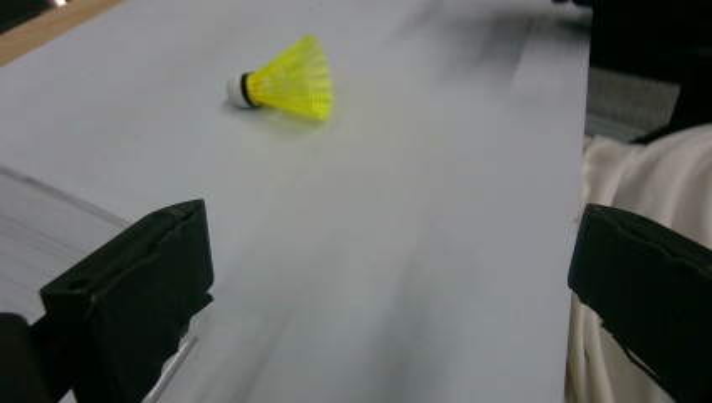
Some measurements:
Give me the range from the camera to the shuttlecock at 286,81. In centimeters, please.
The depth is 27.9 cm.
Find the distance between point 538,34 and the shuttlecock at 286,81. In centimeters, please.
29.7 cm or so.
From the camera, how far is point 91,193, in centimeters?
It's 24.9 cm away.
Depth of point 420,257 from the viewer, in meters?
About 0.230 m.
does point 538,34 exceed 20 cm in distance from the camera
yes
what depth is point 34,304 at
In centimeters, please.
20.1 cm, roughly.
